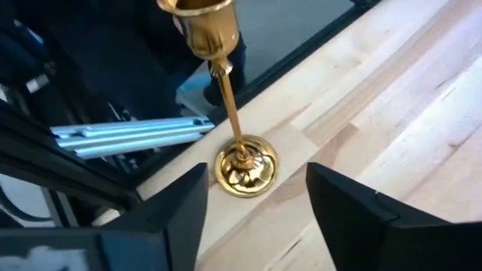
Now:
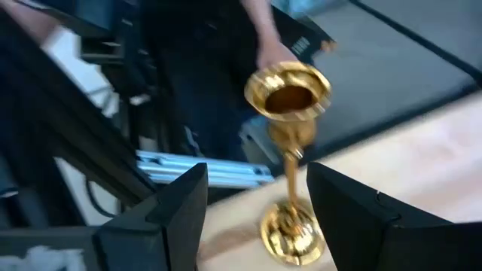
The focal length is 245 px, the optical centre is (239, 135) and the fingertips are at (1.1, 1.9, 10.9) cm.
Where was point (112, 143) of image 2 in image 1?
[14, 126]
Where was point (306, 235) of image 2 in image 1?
[259, 166]
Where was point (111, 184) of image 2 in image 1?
[27, 170]
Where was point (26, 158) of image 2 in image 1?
out of view
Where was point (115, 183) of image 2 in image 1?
[33, 168]
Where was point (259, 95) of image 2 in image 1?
[167, 1]
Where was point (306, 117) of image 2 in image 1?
[220, 6]
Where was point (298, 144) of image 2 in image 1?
[225, 56]
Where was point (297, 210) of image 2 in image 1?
[246, 146]
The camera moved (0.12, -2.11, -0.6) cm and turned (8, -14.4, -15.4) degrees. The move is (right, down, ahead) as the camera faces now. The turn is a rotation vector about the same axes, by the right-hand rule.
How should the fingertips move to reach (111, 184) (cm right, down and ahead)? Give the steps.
Same point in image 1: (27, 170)
Lens distortion: small
Corrected for the turn = (27, 170) rotated by (-8, 14.4, 15.4) degrees = (109, 155)
Disparity in y = 155 - 184 = -29 px
Pixels from centre = 155 - 135 = 20 px
Depth = (focal length * move down - pixels from centre * move ahead) / disparity = (245 * (-2.11) - 20 * (-0.6)) / (-29) = (-516.95 - (-12)) / (-29) = -504.95 / (-29) = 17.4 cm
Right of the camera = (x - centre x) * depth / focal length = (111 - 239) * 17.4 / 245 = -9.1 cm
Down from the camera = (y - centre y) * depth / focal length = (184 - 135) * 17.4 / 245 = 3.5 cm
Offset = (right, down, depth) - fingertips = (-9.1, 3.5, 17.4) - (1.1, 1.9, 10.9) = (-10.2, 1.6, 6.5) cm
Between the fingers? no
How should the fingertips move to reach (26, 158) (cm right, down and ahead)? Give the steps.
Same point in image 1: out of view, so can't triangulate
Estimated depth: about 10.4 cm
Right of the camera = (x - centre x) * depth / focal length = (26 - 239) * 10.4 / 245 = -9.0 cm
Down from the camera = (y - centre y) * depth / focal length = (158 - 135) * 10.4 / 245 = 1.0 cm
Offset = (right, down, depth) - fingertips = (-9.0, 1.0, 10.4) - (1.1, 1.9, 10.9) = (-10.1, -0.9, -0.5) cm
Between the fingers? no
